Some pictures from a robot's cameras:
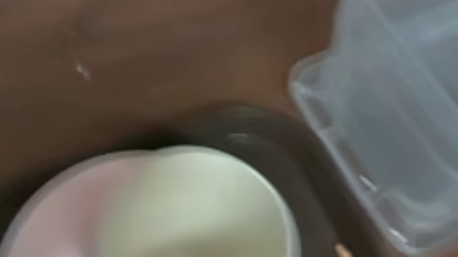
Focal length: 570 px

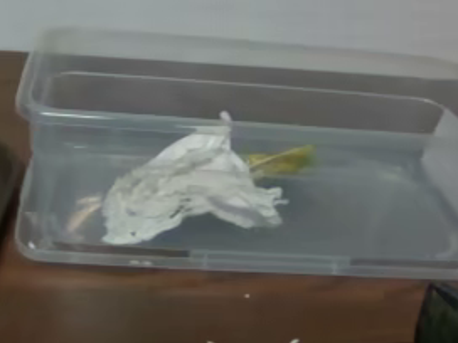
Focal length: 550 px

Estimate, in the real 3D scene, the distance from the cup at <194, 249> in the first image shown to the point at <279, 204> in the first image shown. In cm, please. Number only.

3.9

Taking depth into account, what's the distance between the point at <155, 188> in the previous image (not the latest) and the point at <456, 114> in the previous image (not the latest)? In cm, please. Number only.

12.8

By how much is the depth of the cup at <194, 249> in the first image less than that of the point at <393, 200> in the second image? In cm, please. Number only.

14.7

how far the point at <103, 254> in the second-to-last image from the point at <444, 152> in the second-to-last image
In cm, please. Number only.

15.3

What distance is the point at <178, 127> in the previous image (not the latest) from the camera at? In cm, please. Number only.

33.5

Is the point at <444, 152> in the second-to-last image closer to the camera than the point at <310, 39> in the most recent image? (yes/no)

Yes

